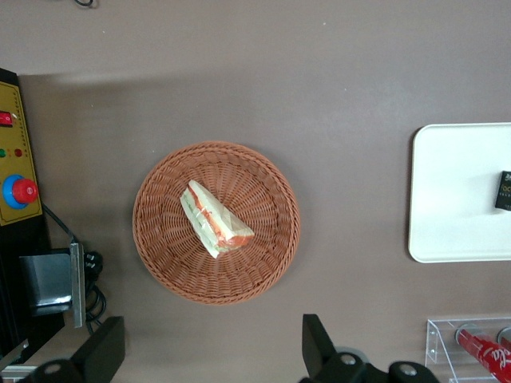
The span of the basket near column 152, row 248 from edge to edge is 291mm.
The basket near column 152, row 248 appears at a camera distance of 563mm.
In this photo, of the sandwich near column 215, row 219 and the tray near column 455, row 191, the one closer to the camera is the sandwich.
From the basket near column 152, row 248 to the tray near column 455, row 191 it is 579mm.
